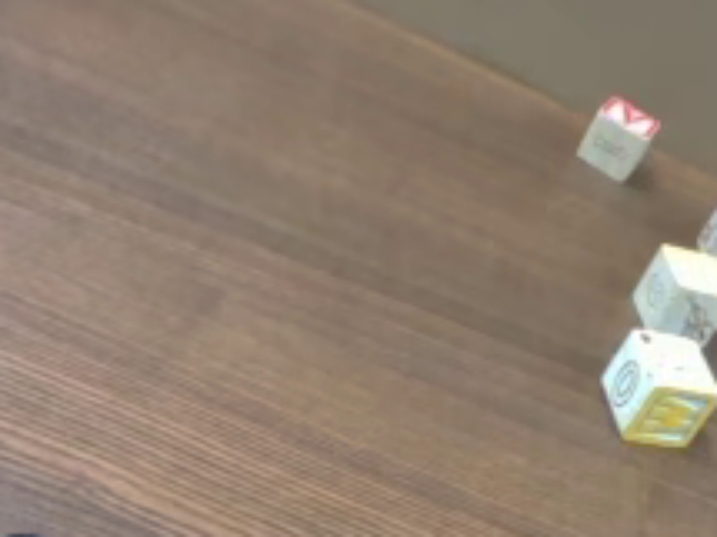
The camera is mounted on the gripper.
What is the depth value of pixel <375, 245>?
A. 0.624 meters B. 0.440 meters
B.
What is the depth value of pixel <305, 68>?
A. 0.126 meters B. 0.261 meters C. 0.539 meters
C.
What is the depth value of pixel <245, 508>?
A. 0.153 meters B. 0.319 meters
B.
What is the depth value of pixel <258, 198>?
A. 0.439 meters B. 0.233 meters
A.
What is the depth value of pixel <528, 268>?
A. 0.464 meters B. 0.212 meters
A.
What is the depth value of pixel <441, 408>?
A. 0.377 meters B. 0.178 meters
A.
